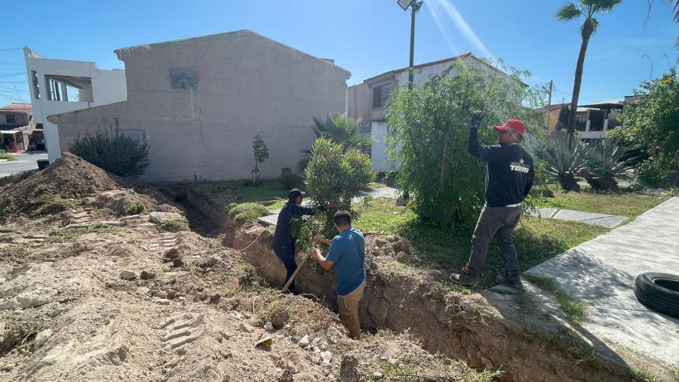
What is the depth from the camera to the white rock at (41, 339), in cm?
296.3
